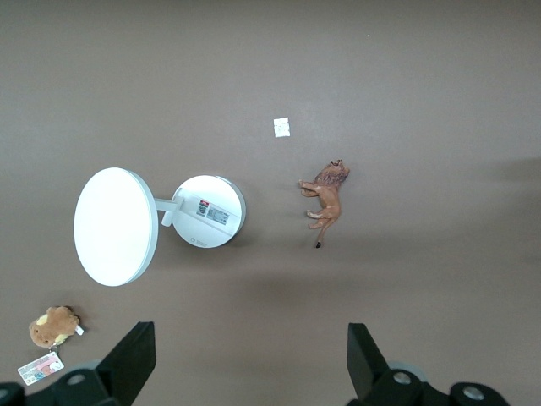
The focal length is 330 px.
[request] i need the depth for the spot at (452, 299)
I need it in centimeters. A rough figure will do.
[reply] Its depth is about 54 centimeters.
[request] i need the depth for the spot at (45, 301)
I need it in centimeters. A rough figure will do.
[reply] Its depth is about 61 centimeters.
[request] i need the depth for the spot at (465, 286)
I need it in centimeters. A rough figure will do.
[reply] Its depth is about 53 centimeters.
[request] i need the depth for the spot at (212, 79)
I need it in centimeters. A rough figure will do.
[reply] Its depth is about 54 centimeters.
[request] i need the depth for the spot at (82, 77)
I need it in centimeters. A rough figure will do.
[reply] Its depth is about 56 centimeters.
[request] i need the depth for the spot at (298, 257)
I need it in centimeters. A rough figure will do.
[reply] Its depth is about 55 centimeters.
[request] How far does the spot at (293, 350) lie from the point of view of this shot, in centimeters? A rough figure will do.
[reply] Looks like 57 centimeters.
